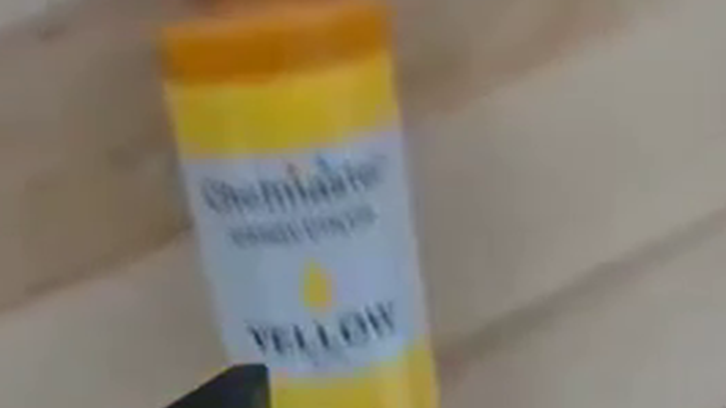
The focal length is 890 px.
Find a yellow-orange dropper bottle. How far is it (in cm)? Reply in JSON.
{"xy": [275, 45], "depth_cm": 11.7}
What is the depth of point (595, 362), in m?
0.188
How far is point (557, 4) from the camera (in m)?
0.160
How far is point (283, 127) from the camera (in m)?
0.119
